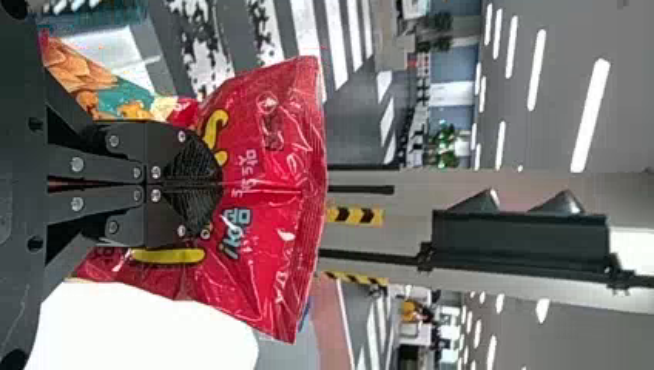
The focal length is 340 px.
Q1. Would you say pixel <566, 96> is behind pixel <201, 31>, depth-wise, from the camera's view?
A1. yes

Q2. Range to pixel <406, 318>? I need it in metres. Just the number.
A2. 9.97

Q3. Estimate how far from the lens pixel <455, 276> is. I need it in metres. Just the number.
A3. 2.53

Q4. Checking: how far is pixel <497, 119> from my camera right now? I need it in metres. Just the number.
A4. 8.65

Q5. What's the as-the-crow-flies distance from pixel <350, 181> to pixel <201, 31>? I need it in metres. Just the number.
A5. 1.85

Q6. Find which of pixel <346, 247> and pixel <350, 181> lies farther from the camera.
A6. pixel <350, 181>

